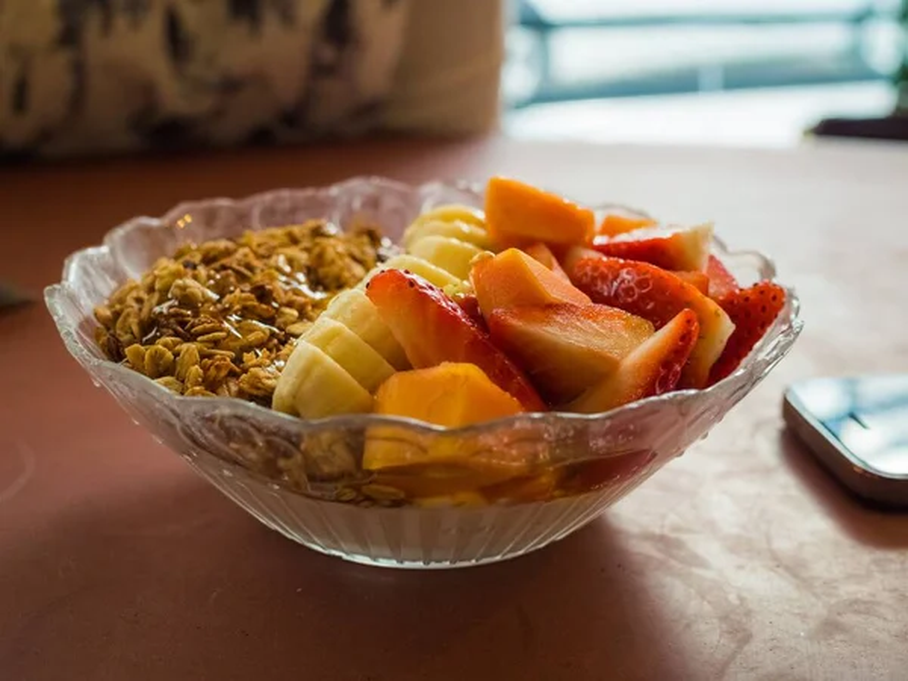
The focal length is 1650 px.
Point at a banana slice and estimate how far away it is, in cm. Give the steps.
Position in the image: (413, 268)
Endpoints: (366, 274), (456, 277)
Size in pixels = √((456 - 366)² + (277 - 274)²) = 90 px
True size ≈ 2.2 cm
Depth = focal length · true size / size in pixels = 1650 · 2.2 / 90 = 40.3 cm
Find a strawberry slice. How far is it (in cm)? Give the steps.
Position in the image: (442, 332)
Endpoints: (371, 280), (544, 404)
Size in pixels = √((544 - 371)² + (404 - 280)²) = 213 px
True size ≈ 4.8 cm
Depth = focal length · true size / size in pixels = 1650 · 4.8 / 213 = 37.2 cm
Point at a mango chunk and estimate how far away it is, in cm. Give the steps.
Position in the image: (441, 450)
Endpoints: (366, 439), (521, 410)
Size in pixels = √((521 - 366)² + (439 - 410)²) = 158 px
True size ≈ 3.4 cm
Depth = focal length · true size / size in pixels = 1650 · 3.4 / 158 = 35.5 cm
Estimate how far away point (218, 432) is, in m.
0.36
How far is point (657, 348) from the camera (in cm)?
37.3
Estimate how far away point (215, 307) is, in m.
0.41
